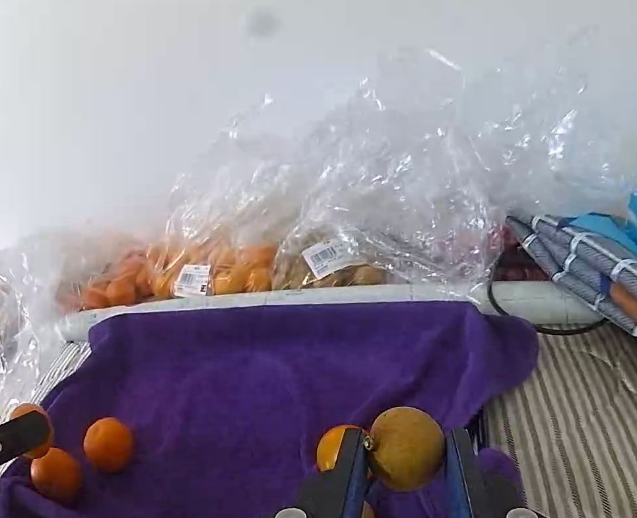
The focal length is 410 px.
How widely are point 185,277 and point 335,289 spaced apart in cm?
19.1

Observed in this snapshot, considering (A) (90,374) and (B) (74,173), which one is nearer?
(A) (90,374)

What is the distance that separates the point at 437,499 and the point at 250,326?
0.208m

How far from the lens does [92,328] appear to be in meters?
0.373

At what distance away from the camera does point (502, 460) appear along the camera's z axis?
0.157 m

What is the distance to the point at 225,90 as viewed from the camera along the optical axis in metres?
0.448

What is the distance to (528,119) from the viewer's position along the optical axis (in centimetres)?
21.9

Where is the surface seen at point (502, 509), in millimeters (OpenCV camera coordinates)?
(37, 51, 66)

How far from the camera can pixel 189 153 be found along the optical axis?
1.582ft

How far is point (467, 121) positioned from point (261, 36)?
274 mm

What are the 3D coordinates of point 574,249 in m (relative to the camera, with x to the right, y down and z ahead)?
(0.185, -0.014, 0.257)

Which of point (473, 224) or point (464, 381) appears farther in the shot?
point (473, 224)

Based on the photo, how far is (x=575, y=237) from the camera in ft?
0.839

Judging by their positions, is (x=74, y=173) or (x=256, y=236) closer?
(x=256, y=236)

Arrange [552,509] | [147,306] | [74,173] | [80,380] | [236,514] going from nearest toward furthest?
[552,509] < [236,514] < [80,380] < [147,306] < [74,173]

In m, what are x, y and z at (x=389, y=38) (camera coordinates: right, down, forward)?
(0.062, -0.243, 0.394)

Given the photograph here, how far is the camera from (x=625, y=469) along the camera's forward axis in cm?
15.9

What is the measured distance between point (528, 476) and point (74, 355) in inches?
18.55

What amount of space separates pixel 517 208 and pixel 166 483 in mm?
313

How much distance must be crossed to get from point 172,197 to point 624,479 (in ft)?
1.682

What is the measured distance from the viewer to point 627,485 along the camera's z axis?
5.86 inches

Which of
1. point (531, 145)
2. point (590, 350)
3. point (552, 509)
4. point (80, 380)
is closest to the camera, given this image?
point (552, 509)

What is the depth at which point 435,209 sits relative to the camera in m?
0.332
